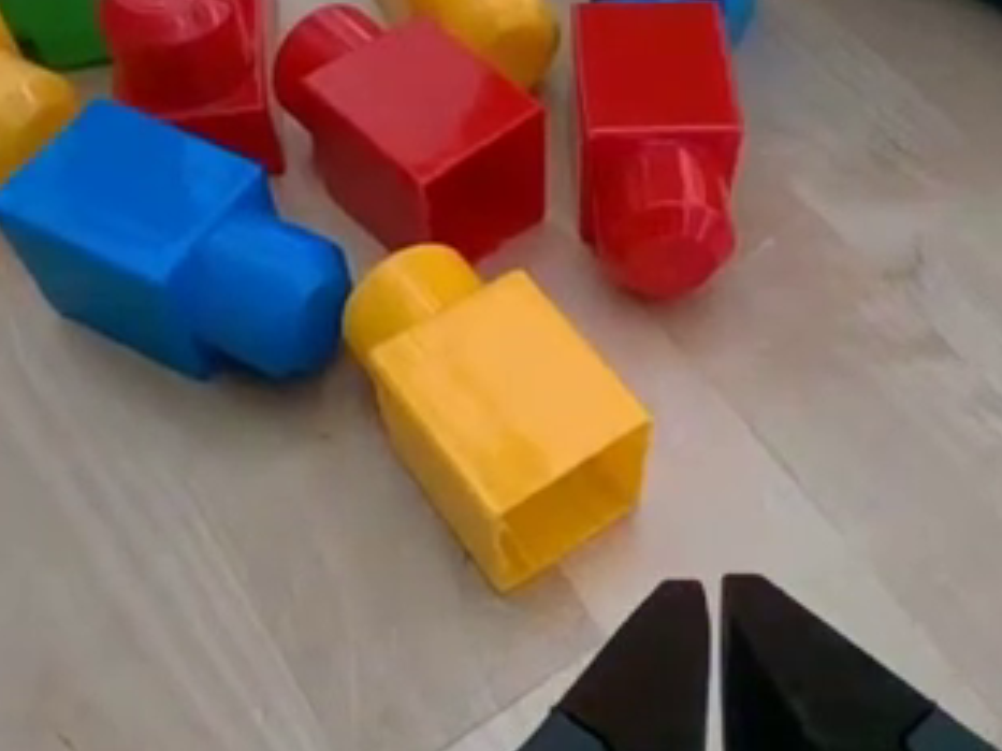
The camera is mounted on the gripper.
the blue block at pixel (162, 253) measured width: 40 mm
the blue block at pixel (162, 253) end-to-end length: 63 mm
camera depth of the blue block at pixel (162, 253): 179 mm
